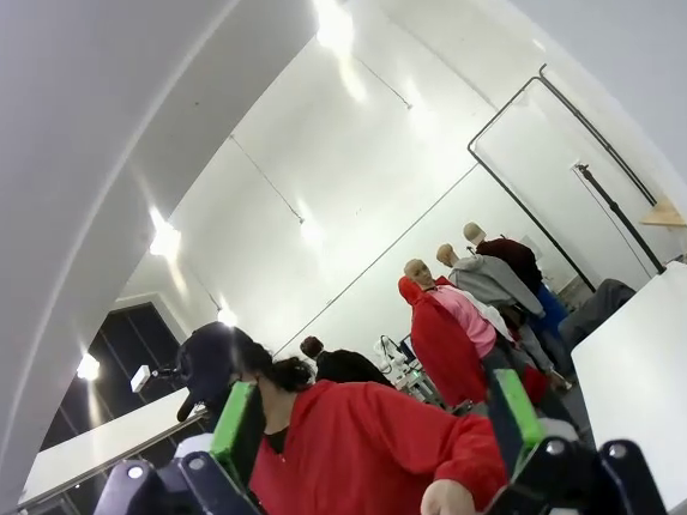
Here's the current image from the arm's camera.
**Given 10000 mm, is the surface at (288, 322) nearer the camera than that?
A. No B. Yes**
B. Yes

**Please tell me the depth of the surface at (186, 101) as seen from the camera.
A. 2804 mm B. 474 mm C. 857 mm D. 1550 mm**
D. 1550 mm

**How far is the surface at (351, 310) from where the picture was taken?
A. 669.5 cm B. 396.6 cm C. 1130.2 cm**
A. 669.5 cm

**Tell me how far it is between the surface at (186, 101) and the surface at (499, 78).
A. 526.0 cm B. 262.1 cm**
A. 526.0 cm

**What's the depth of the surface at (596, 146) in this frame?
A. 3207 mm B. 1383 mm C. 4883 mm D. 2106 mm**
A. 3207 mm

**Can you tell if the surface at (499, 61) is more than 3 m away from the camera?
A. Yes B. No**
A. Yes

